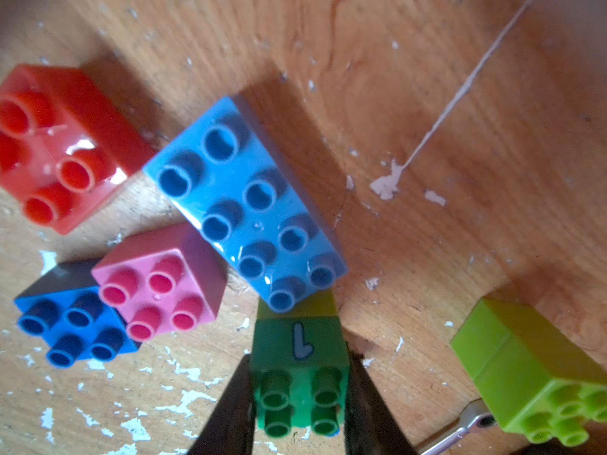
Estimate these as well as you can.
Relative to the camera, the long blue brick @ (247, 204) sits at a depth of 7.1cm.
The green brick @ (300, 343) has a depth from the camera of 8.6cm.
The real-world width of the green brick @ (300, 343) is close to 3.0cm.
